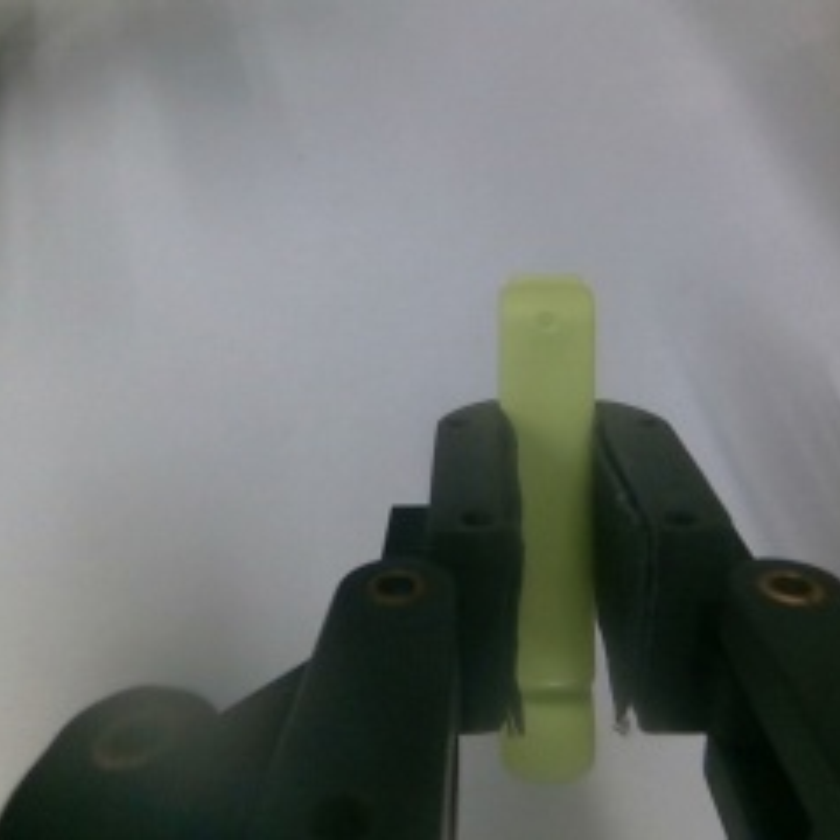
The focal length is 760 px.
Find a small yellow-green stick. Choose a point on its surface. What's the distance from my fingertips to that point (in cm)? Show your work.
Where the fingertips would meet: pixel (538, 477), depth: about 11.2 cm
Small yellow-green stick: pixel (544, 302), depth: about 8.7 cm
Forward = object depth - fingertip depth = 8.7 - 11.2 = -2.5 cm
Right of the fingertips: about -0.1 cm
Down from the fingertips: about -2.2 cm
Straight-line distance = sqrt(forward^2 + right^2 + down^2) = sqrt((-2.5)^2 + (-0.1)^2 + (-2.2)^2) = 3.3 cm
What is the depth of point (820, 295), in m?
0.21
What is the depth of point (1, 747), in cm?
19.2
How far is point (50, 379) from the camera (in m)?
0.24
